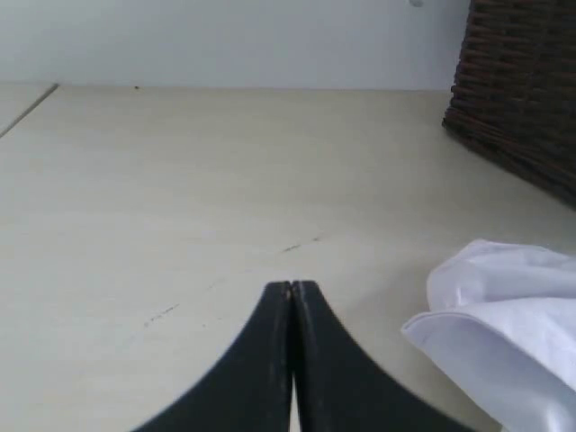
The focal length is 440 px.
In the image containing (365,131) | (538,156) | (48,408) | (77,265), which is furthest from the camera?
(365,131)

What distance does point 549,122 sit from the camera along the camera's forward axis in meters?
0.42

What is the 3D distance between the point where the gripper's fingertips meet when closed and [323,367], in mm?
44

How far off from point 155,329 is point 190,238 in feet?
0.32

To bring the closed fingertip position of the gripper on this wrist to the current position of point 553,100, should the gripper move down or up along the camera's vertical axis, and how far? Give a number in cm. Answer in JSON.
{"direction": "up", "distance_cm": 12.1}

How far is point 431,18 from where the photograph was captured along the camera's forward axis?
0.59 metres

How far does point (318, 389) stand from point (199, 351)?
248 millimetres

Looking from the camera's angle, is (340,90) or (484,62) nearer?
(484,62)

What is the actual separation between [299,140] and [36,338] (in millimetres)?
337

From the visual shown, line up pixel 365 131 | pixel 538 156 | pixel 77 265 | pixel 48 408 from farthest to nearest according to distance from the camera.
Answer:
1. pixel 365 131
2. pixel 538 156
3. pixel 77 265
4. pixel 48 408

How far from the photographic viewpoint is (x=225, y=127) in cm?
55.9

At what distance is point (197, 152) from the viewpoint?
508 millimetres

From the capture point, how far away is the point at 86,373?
28.4cm

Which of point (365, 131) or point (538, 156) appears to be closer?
point (538, 156)

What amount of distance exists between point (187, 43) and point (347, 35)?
0.727 feet

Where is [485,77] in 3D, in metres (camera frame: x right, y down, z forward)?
(0.212, -0.126, 0.477)

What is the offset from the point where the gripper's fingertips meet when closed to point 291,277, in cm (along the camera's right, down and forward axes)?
(0.2, 3.3, 23.2)

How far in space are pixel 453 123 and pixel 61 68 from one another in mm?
547

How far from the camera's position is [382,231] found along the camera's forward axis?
1.306 feet

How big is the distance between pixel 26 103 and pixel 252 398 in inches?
26.06

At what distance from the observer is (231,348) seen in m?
0.08

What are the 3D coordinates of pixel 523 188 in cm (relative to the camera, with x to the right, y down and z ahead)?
(24.1, -0.8, 45.4)

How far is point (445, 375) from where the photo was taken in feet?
0.94

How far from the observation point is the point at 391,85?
2.121 ft

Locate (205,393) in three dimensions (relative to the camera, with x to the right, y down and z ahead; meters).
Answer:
(-0.012, 0.030, 0.068)

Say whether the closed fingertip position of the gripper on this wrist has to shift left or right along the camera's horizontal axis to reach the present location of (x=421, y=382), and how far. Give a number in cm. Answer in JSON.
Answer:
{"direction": "right", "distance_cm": 8.3}

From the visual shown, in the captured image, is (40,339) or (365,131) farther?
(365,131)
